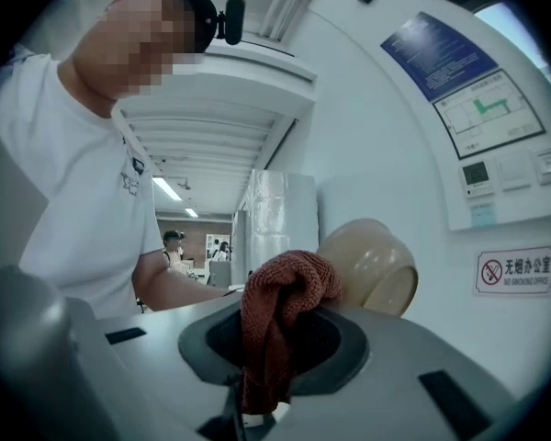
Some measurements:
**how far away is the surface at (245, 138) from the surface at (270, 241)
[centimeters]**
161.7

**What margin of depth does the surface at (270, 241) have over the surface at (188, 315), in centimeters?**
58.9

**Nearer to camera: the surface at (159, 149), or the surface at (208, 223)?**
surface at (159, 149)

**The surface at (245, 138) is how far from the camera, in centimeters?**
168.0

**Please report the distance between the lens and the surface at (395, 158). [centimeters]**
40.7

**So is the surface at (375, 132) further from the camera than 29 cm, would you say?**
Yep.

